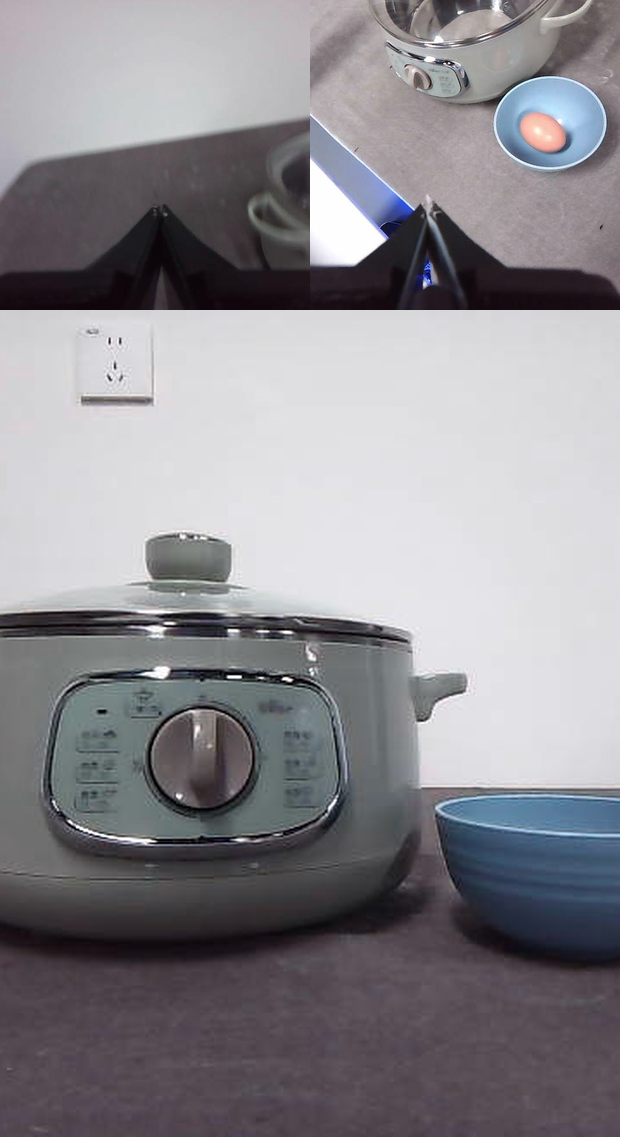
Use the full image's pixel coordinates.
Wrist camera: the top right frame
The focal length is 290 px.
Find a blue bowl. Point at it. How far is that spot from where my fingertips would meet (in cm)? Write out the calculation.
Where the fingertips would meet: pixel (428, 210), depth ≈ 13.4 cm
Blue bowl: pixel (582, 122), depth ≈ 36.1 cm
Forward = object depth - fingertip depth = 36.1 - 13.4 = 22.7 cm
Right of the fingertips ≈ 18.9 cm
Down from the fingertips ≈ -6.4 cm
Straight-line distance = √(forward² + right² + down²) = √(22.7² + 18.9² + (-6.4)²) = 30.2 cm
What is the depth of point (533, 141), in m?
0.365
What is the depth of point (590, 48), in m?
0.422
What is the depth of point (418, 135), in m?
0.442
